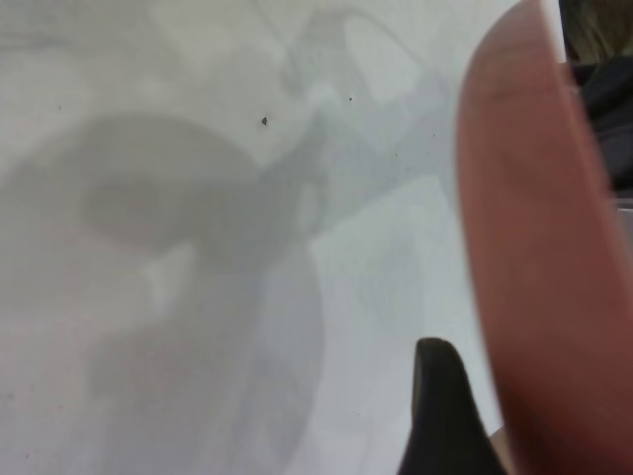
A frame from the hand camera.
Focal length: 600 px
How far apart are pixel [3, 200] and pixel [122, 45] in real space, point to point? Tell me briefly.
Measured point to point, pixel [3, 200] and pixel [122, 45] are 3.6 in apart.
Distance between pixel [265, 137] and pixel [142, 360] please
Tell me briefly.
The estimated distance from pixel [142, 360] to pixel [265, 137] is 5.6 in.
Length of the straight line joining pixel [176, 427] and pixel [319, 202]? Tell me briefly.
Pixel [176, 427] and pixel [319, 202] are 6.2 in apart.
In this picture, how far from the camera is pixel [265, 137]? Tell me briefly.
Pixel [265, 137] has a depth from the camera of 13.6 in.
